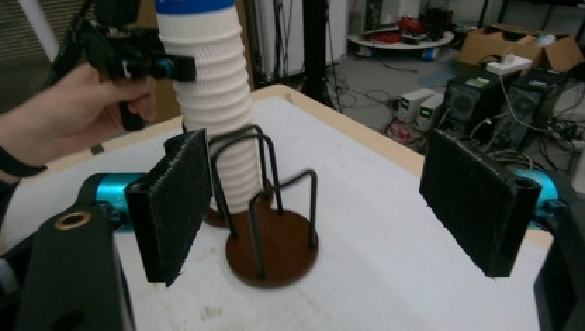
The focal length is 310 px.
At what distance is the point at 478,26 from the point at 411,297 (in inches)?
124.01

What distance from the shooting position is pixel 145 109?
1.127 ft

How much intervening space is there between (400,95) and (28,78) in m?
2.52

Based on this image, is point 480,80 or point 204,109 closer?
point 204,109

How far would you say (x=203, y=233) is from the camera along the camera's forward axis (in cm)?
38.5

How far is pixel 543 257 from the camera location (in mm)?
330

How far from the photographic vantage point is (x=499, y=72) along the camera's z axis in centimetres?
144.9

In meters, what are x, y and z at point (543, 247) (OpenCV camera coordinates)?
(0.282, 0.092, 0.341)

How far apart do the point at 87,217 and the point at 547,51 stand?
100.55 inches

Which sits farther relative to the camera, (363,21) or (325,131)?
(363,21)

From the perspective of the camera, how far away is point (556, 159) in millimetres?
1494

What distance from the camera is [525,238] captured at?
1.158 ft

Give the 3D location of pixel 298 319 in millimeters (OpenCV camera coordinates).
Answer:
(6, 147, 292)

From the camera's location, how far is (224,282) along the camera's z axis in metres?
0.33

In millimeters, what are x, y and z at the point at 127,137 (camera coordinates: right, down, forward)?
(-332, -57, 611)

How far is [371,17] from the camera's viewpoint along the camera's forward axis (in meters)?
2.86

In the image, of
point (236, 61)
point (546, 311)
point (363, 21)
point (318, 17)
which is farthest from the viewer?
point (363, 21)

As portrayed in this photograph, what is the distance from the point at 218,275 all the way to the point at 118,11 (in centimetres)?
28.7

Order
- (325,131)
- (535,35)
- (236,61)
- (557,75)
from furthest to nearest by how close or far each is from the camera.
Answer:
(535,35) > (557,75) > (325,131) > (236,61)

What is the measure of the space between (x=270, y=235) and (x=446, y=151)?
292 millimetres

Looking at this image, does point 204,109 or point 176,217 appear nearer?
point 176,217

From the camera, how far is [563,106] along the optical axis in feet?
5.96

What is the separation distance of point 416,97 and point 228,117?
167.6 cm
